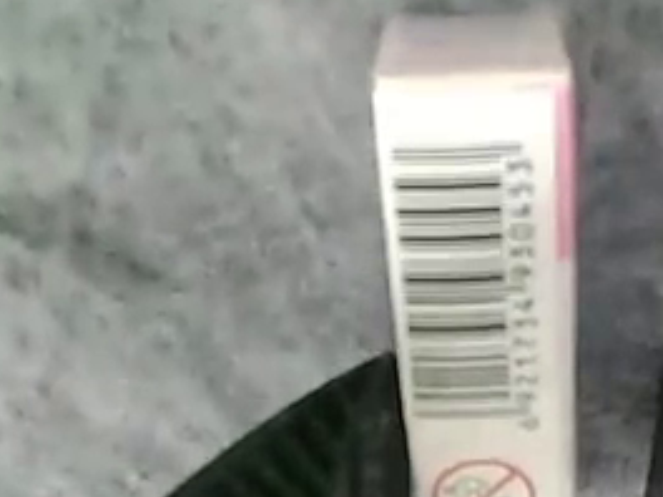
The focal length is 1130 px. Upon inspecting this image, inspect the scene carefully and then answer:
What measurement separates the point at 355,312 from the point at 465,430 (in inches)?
0.69

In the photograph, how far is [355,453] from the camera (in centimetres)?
11.4

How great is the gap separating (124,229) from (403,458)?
0.123 ft

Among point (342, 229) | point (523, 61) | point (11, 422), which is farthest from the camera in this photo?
point (11, 422)

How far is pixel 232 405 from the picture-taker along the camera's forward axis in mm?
130

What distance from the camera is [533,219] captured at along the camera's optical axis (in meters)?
0.096

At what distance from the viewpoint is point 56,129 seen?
0.385 feet

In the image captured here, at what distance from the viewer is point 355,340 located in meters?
0.122

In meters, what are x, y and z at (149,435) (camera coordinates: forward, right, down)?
(0.134, -0.020, 0.021)

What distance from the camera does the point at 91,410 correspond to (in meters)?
0.134

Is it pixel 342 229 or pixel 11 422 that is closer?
pixel 342 229

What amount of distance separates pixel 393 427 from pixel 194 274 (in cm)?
2.6

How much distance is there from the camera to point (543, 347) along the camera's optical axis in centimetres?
10.5

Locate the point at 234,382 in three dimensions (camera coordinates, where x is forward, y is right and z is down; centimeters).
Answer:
(12.8, -1.0, 1.5)

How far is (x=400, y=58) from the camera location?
9.9 cm

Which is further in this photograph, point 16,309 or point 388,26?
point 16,309

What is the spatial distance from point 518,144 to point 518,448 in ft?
0.117

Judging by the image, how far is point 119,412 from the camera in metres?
0.134

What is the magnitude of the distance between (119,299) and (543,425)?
0.047 metres

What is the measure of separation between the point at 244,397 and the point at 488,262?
0.132 feet

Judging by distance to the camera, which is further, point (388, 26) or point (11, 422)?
point (11, 422)

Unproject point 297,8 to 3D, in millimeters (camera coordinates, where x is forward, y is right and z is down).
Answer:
(106, -3, -22)

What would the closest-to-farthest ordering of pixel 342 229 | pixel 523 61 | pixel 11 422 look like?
pixel 523 61, pixel 342 229, pixel 11 422
